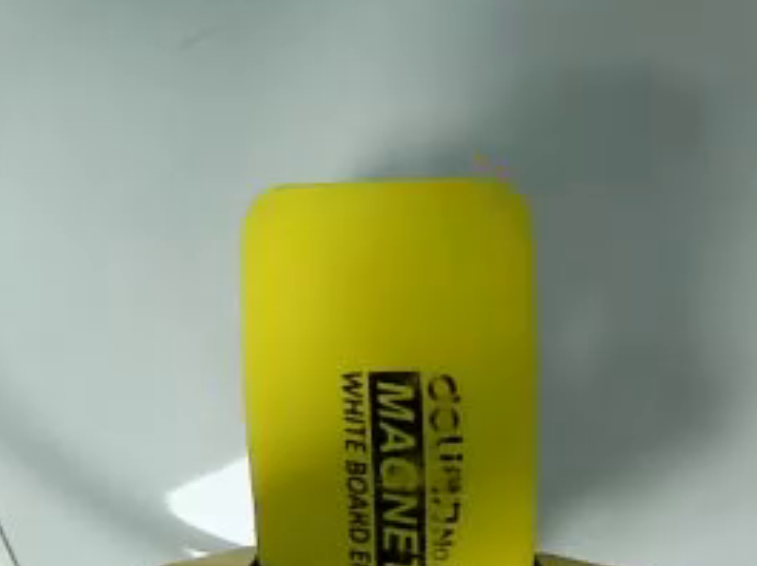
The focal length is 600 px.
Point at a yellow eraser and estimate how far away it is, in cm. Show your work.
Position in the image: (387, 287)
Edges: (252, 472), (534, 466)
Size in pixels = √((534 - 252)² + (472 - 466)²) = 282 px
True size ≈ 4.3 cm
Distance from the camera = focal length · true size / size in pixels = 600 · 4.3 / 282 = 9.1 cm
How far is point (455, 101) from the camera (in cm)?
15.5
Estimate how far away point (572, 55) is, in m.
0.15
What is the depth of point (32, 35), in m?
0.16
